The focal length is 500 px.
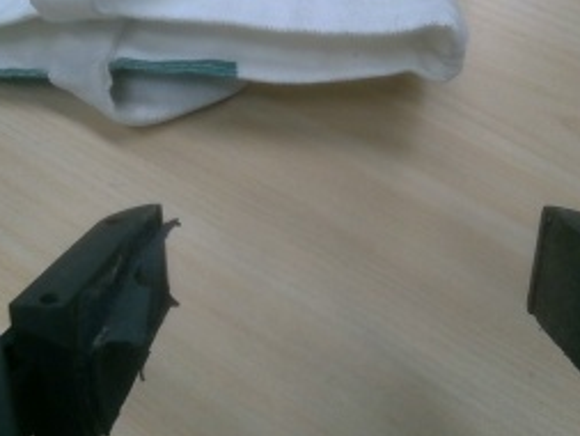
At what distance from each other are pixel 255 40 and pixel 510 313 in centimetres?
12.3

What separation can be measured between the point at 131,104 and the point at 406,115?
100 mm

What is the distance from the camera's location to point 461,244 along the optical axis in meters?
0.159

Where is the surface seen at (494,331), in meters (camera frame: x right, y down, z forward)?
(0.060, 0.033, 0.145)

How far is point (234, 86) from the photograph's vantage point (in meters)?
0.185

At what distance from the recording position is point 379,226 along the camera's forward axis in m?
0.162

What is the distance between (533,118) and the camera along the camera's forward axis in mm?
185

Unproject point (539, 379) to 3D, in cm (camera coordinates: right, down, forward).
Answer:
(6.9, 4.5, 13.8)

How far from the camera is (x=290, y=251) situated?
0.155 m

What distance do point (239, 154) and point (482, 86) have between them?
0.329 feet

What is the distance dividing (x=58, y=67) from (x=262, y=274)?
0.347ft

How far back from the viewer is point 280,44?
6.88 inches

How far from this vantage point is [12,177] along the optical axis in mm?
164

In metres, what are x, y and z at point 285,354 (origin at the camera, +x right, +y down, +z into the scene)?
(-0.001, 0.038, 0.140)

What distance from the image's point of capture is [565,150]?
177mm

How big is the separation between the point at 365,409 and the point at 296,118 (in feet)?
0.332

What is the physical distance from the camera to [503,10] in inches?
8.53

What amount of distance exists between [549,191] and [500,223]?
0.023 meters
